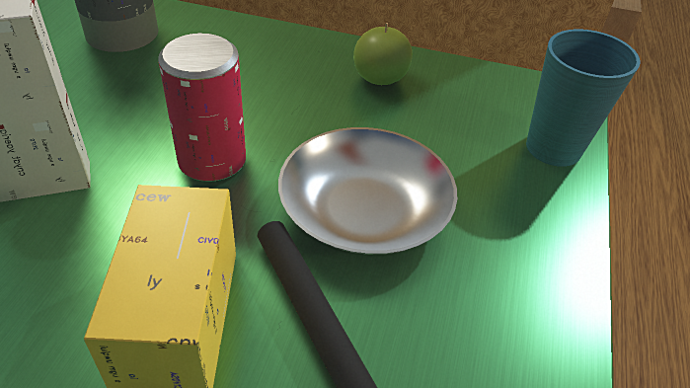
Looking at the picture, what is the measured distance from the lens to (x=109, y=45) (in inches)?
27.56

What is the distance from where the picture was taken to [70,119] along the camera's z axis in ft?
1.664

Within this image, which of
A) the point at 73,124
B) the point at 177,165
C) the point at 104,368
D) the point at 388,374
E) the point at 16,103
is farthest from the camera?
the point at 177,165

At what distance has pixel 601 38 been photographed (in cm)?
57.5

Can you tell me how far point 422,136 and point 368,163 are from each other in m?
0.080

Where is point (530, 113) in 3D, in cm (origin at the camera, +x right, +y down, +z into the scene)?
(20.2, -8.8, 66.9)

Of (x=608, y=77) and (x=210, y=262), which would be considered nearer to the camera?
(x=210, y=262)

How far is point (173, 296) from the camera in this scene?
377mm

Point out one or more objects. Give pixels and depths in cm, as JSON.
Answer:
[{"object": "cup", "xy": [577, 93], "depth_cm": 54.0}, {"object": "can", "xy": [204, 105], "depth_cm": 49.7}]

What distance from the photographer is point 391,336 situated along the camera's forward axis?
459 mm

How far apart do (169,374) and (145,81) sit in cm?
39.2

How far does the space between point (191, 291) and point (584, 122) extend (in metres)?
0.387

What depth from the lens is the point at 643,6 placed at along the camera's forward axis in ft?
8.512

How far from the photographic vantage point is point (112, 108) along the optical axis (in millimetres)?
632

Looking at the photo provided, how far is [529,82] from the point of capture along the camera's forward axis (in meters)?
0.710

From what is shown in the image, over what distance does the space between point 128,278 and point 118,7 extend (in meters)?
0.405

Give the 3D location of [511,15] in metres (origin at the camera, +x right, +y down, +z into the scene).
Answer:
(0.247, -0.265, 0.913)

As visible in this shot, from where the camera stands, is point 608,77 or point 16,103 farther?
point 608,77
